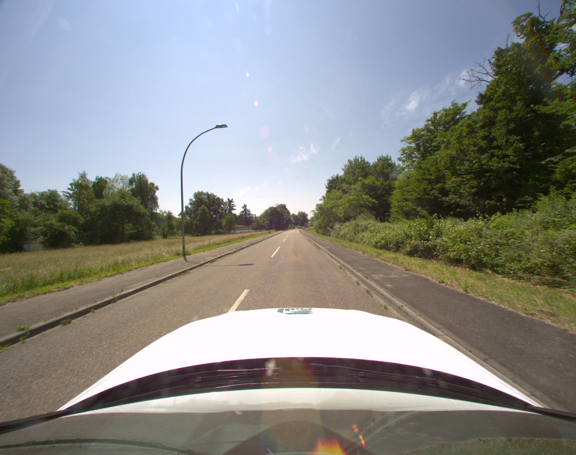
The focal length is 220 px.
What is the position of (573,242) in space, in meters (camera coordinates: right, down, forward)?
(6.64, 0.39, 5.09)

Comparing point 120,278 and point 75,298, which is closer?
point 75,298

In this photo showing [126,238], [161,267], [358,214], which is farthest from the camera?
[126,238]

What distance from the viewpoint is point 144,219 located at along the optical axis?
170ft

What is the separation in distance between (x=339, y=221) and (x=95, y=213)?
161 ft

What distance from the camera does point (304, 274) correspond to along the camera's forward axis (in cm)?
684

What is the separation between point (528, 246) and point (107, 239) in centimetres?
5963

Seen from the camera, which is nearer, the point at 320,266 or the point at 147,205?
the point at 320,266

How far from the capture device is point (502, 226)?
761 centimetres

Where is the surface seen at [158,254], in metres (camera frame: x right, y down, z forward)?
(-8.80, 1.85, 14.20)

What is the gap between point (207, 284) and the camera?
6.09m

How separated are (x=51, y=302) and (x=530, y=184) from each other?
23.9m

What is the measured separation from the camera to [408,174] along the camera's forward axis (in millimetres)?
29185

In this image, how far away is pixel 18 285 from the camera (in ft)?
23.6

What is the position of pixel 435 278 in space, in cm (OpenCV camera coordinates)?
(359, 128, 542)

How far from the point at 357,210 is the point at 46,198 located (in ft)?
242

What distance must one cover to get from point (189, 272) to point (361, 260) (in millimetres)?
6733

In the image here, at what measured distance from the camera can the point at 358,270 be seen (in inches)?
272

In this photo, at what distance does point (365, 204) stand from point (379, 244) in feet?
63.1

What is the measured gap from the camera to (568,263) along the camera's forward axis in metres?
5.02

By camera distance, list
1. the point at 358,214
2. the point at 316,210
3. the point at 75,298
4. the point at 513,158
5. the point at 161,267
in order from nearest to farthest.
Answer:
the point at 75,298, the point at 161,267, the point at 513,158, the point at 358,214, the point at 316,210

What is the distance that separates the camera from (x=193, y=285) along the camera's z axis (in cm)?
609
